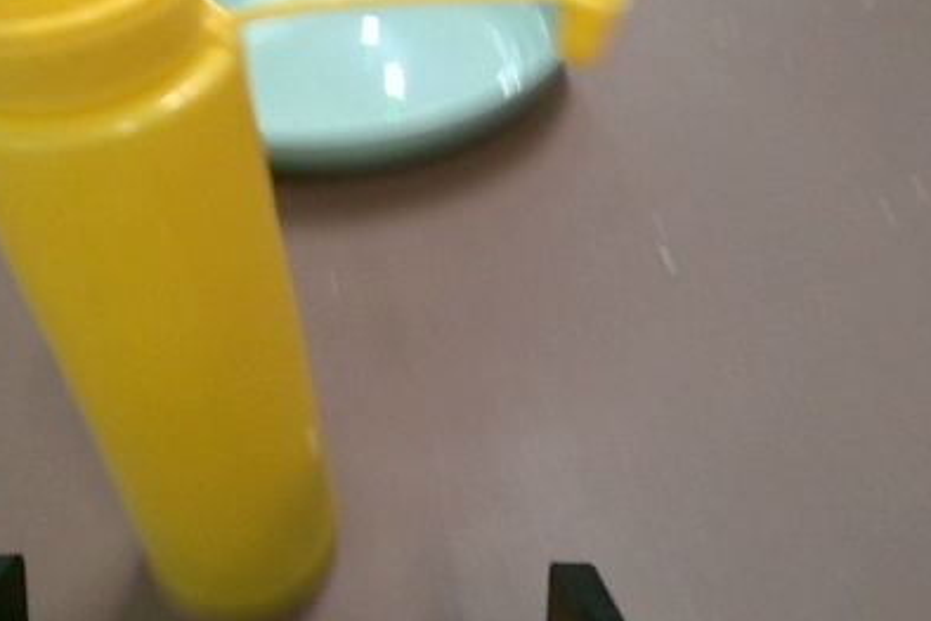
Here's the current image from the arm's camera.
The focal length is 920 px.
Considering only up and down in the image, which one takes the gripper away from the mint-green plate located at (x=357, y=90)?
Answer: down
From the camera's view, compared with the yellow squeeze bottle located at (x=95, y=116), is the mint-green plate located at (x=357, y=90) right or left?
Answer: right
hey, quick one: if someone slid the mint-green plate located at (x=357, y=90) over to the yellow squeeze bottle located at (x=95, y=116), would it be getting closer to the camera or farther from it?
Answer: closer
